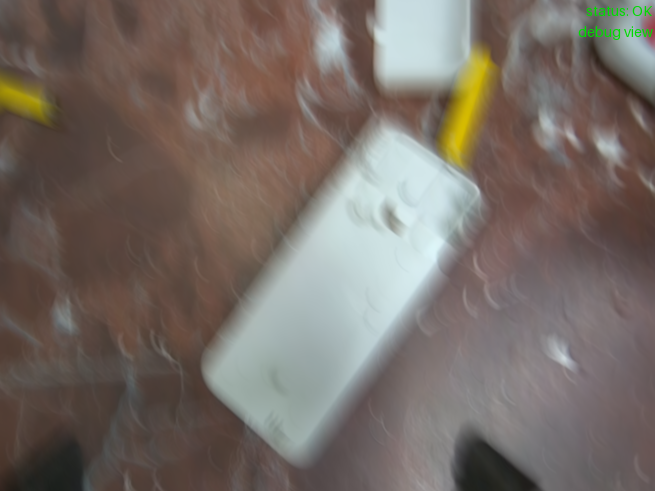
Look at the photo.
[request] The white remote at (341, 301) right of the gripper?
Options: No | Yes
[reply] Yes
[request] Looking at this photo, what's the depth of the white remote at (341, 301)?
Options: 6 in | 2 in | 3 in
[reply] 6 in
